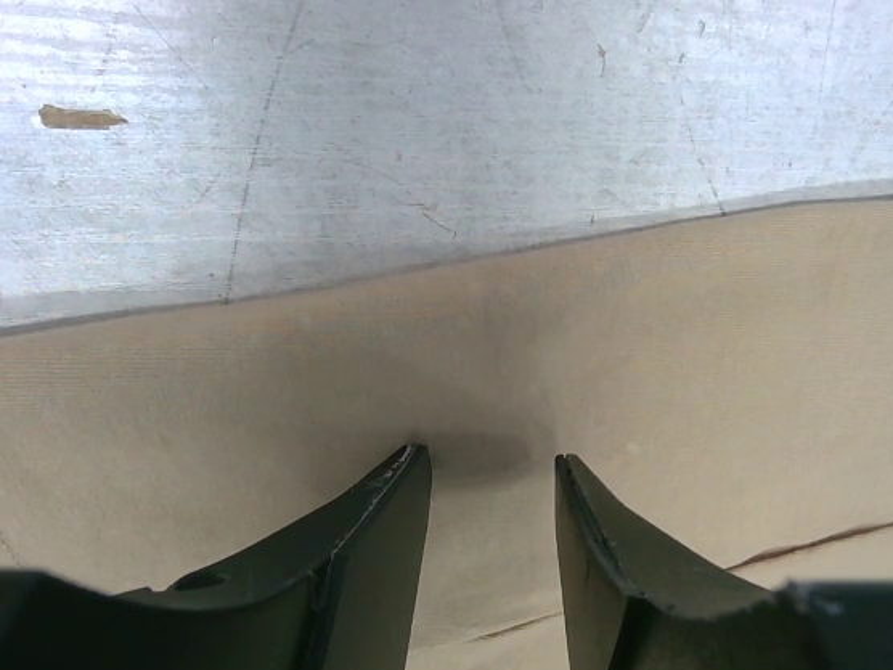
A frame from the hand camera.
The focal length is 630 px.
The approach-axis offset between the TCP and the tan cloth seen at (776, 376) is 36mm.
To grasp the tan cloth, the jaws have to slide right.
